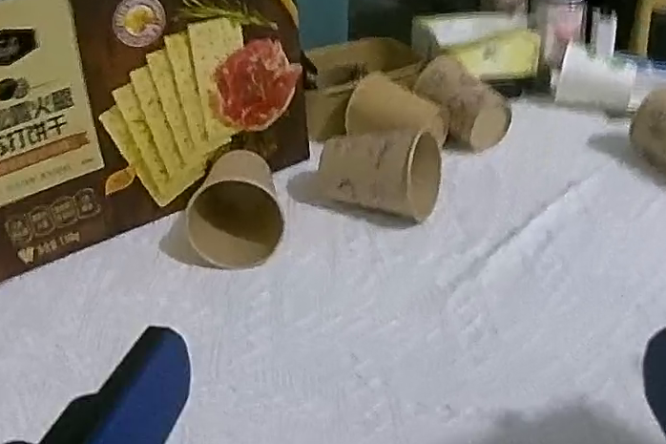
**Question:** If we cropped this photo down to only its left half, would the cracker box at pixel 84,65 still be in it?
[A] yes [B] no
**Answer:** A

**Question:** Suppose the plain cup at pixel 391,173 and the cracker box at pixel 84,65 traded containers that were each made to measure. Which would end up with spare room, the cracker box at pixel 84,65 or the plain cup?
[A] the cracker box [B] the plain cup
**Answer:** B

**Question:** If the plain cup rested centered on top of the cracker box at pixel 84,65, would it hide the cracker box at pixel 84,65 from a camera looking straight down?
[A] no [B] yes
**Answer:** A

